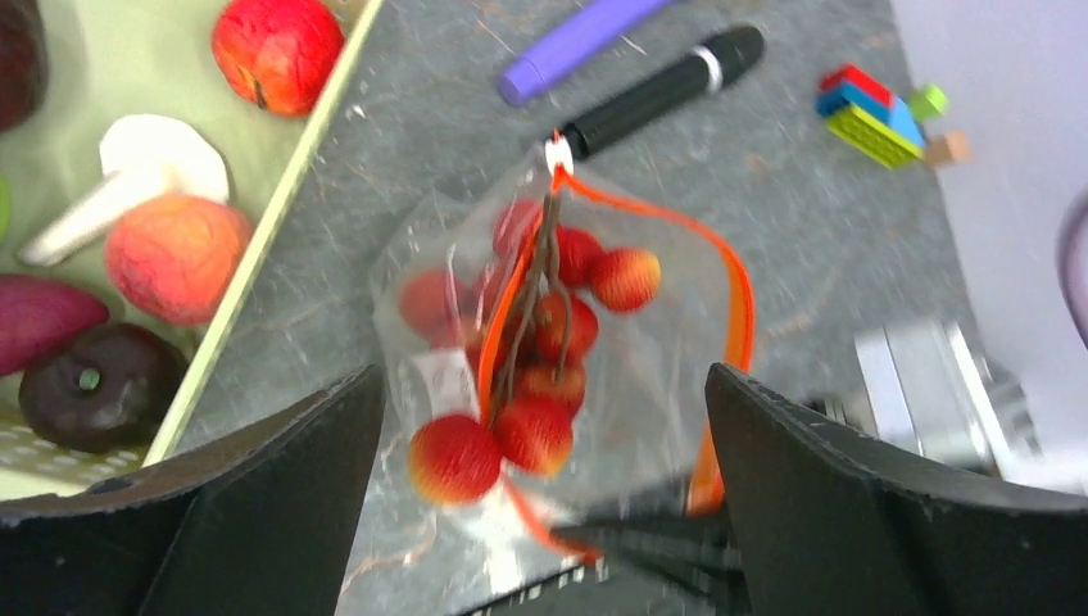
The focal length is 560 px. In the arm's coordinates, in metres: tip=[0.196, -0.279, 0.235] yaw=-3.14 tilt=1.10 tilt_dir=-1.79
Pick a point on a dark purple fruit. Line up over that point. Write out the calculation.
Dark purple fruit: at (100, 385)
Spot straight below the gripper: (449, 389)
Gap right in the picture ≈ -0.145 m
Gap up in the picture ≈ 0.002 m
Picture right, in the arm's axes = (cos(yaw), sin(yaw)) = (cos(-3.14), sin(-3.14)) = (-1.000, -0.002)
Picture up, in the arm's axes = (-sin(yaw), cos(yaw)) = (0.002, -1.000)
Move = gap right × picture right + gap up × picture up = -0.145 × (-1.000, -0.002) + 0.002 × (0.002, -1.000) = (0.145, -0.002) m
Target = tip + move = (0.196, -0.279) + (0.145, -0.002) = (0.341, -0.281) m
Distance to move = √(0.145² + (-0.002)²) = 0.145 m
Lined up already (within 0.02 m)? 0.145 ≥ 0.02, so no
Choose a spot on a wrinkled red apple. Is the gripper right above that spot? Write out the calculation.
Wrinkled red apple: at (277, 37)
Spot straight below the gripper: (449, 389)
Gap right in the picture ≈ -0.086 m
Gap up in the picture ≈ 0.180 m
Picture right, in the arm's axes = (cos(yaw), sin(yaw)) = (cos(-3.14), sin(-3.14)) = (-1.000, -0.002)
Picture up, in the arm's axes = (-sin(yaw), cos(yaw)) = (0.002, -1.000)
Move = gap right × picture right + gap up × picture up = -0.086 × (-1.000, -0.002) + 0.180 × (0.002, -1.000) = (0.086, -0.180) m
Target = tip + move = (0.196, -0.279) + (0.086, -0.180) = (0.282, -0.459) m
Distance to move = √(0.086² + (-0.180)²) = 0.199 m
Lined up (within 0.02 m)? 0.199 ≥ 0.02, so no
